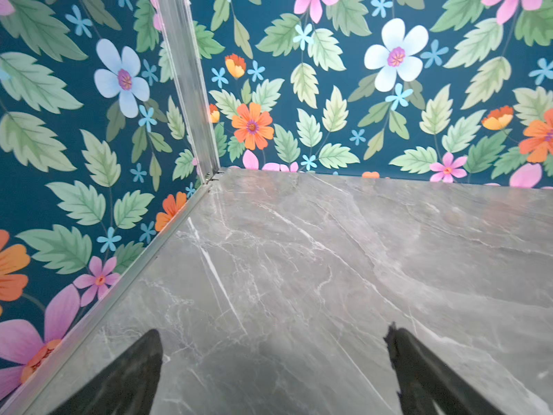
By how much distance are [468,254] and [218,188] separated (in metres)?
0.38

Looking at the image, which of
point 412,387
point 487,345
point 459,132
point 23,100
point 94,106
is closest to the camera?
point 412,387

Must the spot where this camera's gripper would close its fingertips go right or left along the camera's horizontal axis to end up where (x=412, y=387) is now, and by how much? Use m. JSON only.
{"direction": "right", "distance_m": 0.048}

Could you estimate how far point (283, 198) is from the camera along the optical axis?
39.3cm

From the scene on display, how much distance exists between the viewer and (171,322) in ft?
0.76

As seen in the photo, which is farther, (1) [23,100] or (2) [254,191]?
(2) [254,191]

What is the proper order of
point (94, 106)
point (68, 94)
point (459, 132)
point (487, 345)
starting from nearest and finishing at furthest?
point (487, 345)
point (68, 94)
point (94, 106)
point (459, 132)

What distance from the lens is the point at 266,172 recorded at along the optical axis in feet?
1.53

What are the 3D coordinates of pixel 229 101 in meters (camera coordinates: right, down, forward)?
(-0.093, -0.194, 0.459)

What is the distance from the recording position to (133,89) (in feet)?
1.15

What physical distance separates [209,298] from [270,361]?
0.09 metres

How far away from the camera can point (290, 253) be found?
0.29 meters

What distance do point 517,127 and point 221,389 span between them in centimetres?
53.4

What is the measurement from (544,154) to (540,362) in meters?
0.36

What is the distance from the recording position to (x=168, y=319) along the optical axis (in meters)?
0.23

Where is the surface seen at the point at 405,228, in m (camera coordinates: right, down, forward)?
(0.179, 0.027, 0.316)

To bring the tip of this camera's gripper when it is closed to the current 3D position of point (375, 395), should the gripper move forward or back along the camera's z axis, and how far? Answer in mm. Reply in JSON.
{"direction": "forward", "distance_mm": 81}

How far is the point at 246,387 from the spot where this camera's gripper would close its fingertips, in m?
0.12

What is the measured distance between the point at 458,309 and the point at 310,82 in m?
0.37

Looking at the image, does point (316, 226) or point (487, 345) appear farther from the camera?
point (316, 226)

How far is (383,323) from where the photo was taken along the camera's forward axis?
0.22 meters

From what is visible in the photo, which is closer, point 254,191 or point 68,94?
point 68,94

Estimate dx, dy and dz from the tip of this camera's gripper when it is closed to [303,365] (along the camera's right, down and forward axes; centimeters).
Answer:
(2.2, 7.3, 10.0)

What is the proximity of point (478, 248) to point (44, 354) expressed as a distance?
52.1 cm

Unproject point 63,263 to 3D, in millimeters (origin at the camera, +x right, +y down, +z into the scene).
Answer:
(-251, 62, 275)

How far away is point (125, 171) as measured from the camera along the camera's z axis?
0.35 meters

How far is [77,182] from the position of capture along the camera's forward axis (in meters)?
0.29
